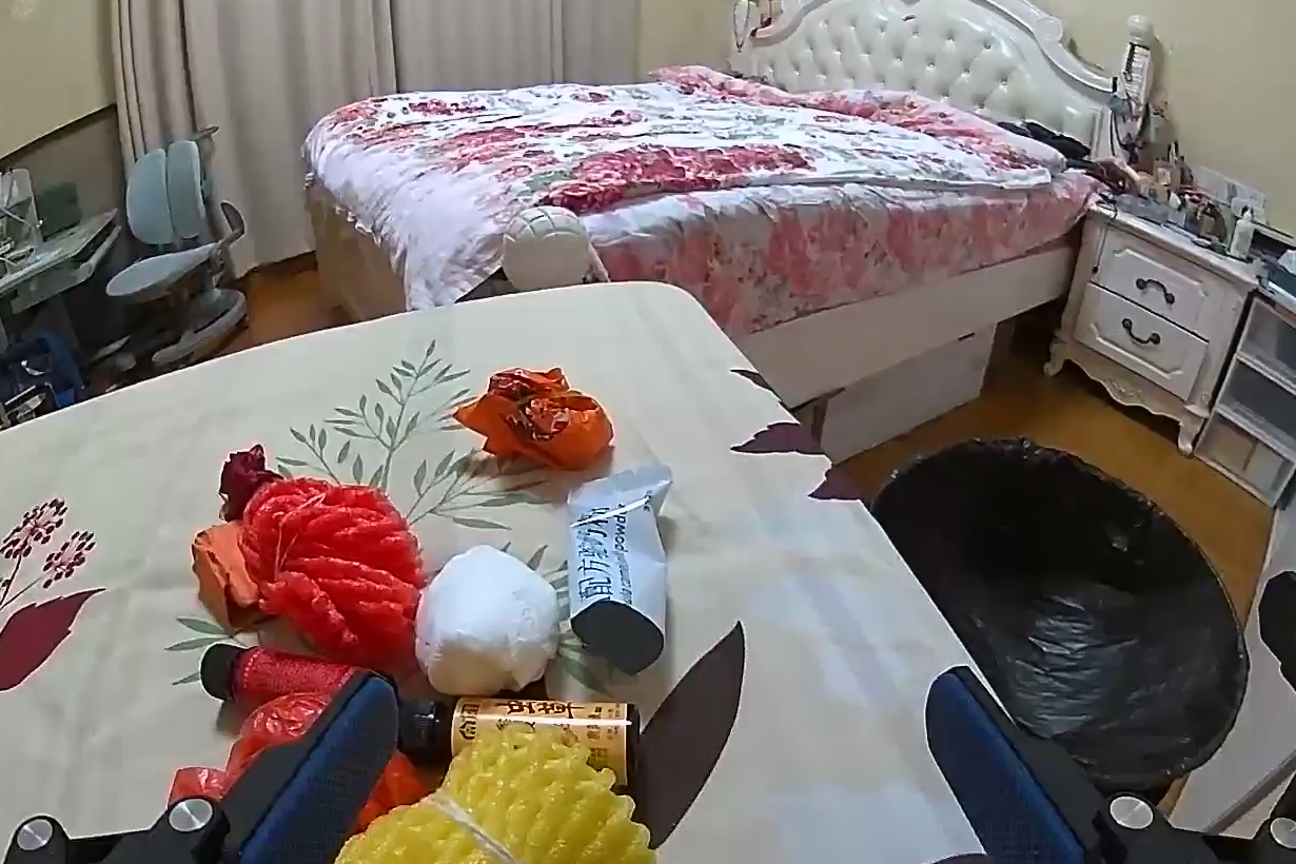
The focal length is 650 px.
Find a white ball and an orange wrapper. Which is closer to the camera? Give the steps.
White ball: pixel (489, 616), depth ≈ 17.1 cm
Orange wrapper: pixel (535, 417), depth ≈ 26.2 cm
Comparison: 17.1 < 26.2
Answer: white ball
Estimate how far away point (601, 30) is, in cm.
261.5
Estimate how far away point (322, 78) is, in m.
2.019
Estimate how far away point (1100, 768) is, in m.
0.280
